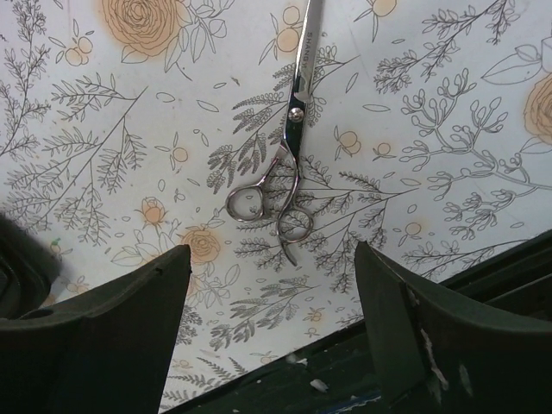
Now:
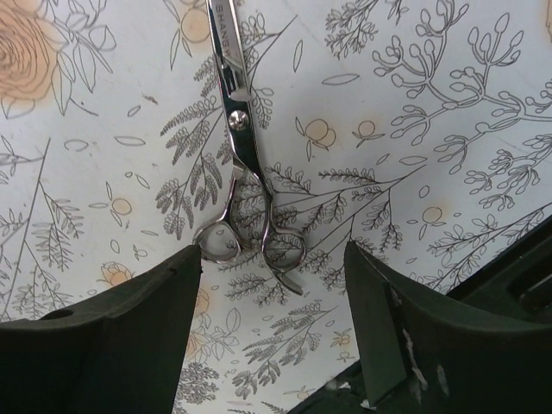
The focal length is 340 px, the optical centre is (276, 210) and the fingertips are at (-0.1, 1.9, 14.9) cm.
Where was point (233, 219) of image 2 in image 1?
[263, 189]
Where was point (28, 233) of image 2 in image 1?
[96, 154]
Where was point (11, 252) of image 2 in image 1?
[75, 166]
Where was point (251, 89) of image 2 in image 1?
[311, 95]
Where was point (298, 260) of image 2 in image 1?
[302, 237]
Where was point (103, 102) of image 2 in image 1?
[199, 72]
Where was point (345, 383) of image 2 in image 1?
[303, 359]
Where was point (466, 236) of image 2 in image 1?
[433, 253]
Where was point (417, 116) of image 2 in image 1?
[421, 150]
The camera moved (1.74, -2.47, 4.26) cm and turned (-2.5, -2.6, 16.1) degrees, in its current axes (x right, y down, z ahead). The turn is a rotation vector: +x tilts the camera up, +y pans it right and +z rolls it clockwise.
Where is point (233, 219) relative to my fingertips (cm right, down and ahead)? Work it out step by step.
Same point in image 1: (263, 189)
Lens distortion: small
Without the rotation = (263, 189) rotated by (2.5, 2.6, -16.1) degrees = (271, 177)
Parallax in y = 177 − 219 = -42 px
Pixels from centre = 177 − 210 = -33 px
Depth = (focal length × move down − pixels from centre × move ahead) ÷ parallax = (340 × (-2.47) − (-33) × 4.26) ÷ (-42) = (-839.8 − (-140.58)) ÷ (-42) = -699.22 ÷ (-42) = 16.6 cm
Right of the camera = (x − centre x) × depth ÷ focal length = (233 − 276) × 16.6 ÷ 340 = -2.1 cm
Down from the camera = (y − centre y) × depth ÷ focal length = (219 − 210) × 16.6 ÷ 340 = 0.4 cm
Offset = (right, down, depth) − fingertips = (-2.1, 0.4, 16.6) − (-0.1, 1.9, 14.9) = (-2.0, -1.5, 1.7) cm
Between the fingers? no
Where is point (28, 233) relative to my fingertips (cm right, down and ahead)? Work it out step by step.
Same point in image 1: (96, 154)
Lens distortion: small
Without the rotation = (96, 154) rotated by (2.5, 2.6, -16.1) degrees = (104, 190)
Parallax in x = 104 − 28 = 76 px
Pixels from centre = 104 − 276 = -172 px
Depth = (focal length × move right − pixels from centre × move ahead) ÷ parallax = (340 × 1.74 − (-172) × 4.26) ÷ 76 = (591.6 − (-732.72)) ÷ 76 = 1324.32 ÷ 76 = 17.4 cm
Right of the camera ≈ -12.9 cm
Down from the camera ≈ 1.2 cm
Offset = (right, down, depth) − fingertips = (-12.9, 1.2, 17.4) − (-0.1, 1.9, 14.9) = (-12.8, -0.7, 2.5) cm
Between the fingers? no
